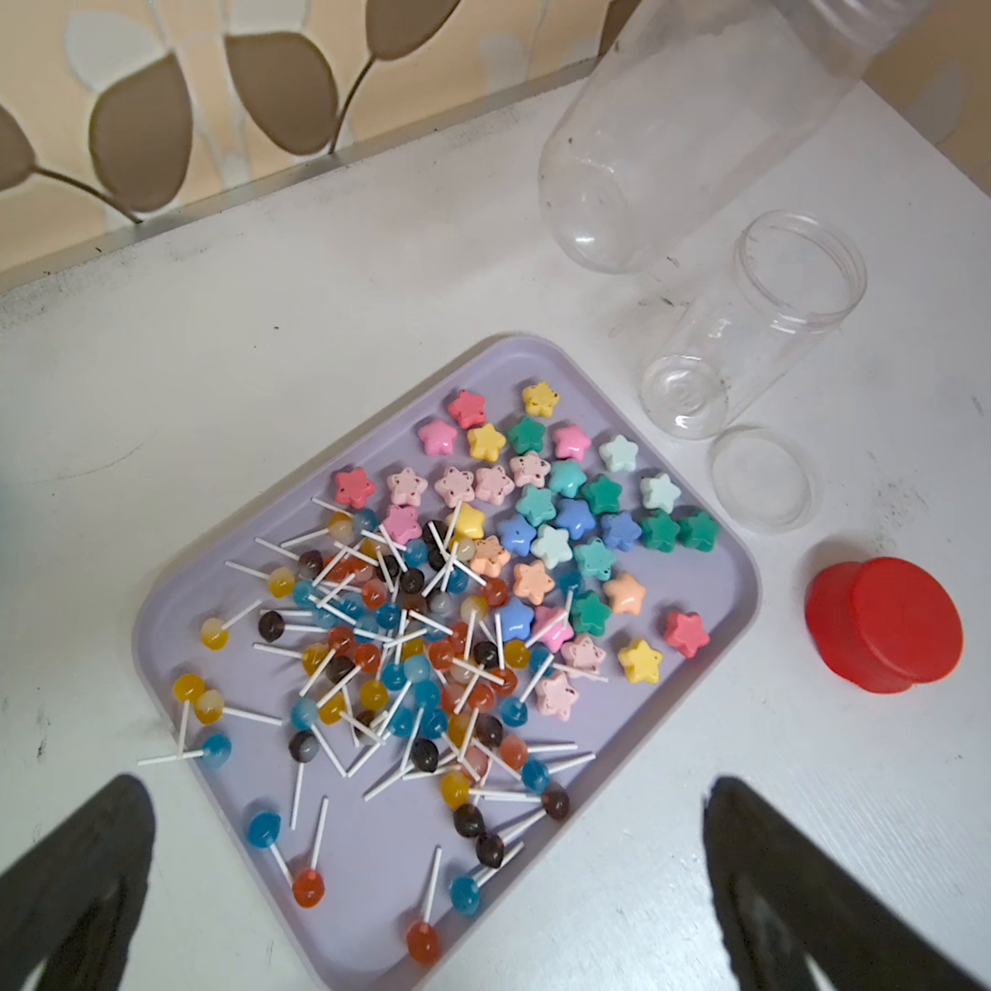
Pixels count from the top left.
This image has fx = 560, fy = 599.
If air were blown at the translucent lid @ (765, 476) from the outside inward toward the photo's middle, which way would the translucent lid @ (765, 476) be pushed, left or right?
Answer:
Left.
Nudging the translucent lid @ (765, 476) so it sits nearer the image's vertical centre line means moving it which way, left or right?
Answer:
Left.
